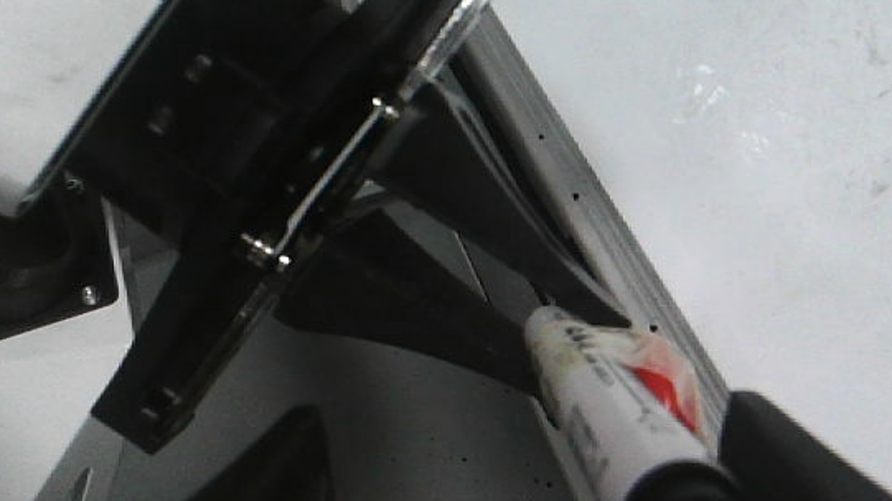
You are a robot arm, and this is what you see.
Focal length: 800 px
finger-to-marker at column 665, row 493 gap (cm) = 2.9
